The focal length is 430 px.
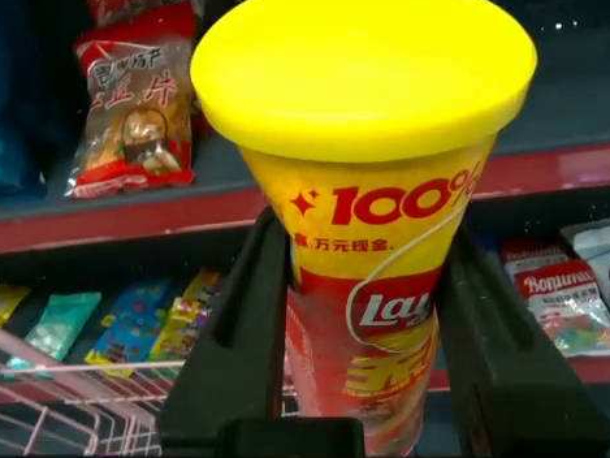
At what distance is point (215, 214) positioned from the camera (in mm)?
498

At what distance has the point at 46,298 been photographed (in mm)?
1067

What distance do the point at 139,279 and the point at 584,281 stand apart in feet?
3.118

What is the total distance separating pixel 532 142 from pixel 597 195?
0.509 meters

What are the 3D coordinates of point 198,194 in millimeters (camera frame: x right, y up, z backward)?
(-122, 39, -498)

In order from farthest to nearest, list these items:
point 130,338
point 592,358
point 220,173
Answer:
point 130,338 > point 592,358 > point 220,173

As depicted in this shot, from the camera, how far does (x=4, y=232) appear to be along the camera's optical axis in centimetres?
57.9

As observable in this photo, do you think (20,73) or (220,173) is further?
(20,73)

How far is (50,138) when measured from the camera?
70.8 cm

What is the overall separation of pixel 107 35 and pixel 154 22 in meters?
0.069

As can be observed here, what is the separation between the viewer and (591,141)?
1.294 ft

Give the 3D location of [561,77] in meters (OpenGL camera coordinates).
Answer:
(0.314, 0.185, -0.500)

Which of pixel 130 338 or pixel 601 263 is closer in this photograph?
pixel 601 263

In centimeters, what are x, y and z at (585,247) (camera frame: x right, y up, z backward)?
(51.3, -3.5, -73.6)

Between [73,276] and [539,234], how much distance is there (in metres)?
1.100

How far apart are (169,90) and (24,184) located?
25.0 centimetres

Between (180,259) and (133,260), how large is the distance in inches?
4.59

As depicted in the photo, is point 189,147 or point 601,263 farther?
point 601,263

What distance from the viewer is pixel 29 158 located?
0.625 metres

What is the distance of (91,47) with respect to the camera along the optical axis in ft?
2.006

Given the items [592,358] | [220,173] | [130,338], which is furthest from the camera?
[130,338]

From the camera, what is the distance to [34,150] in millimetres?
703

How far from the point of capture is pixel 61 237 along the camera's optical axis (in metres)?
0.558
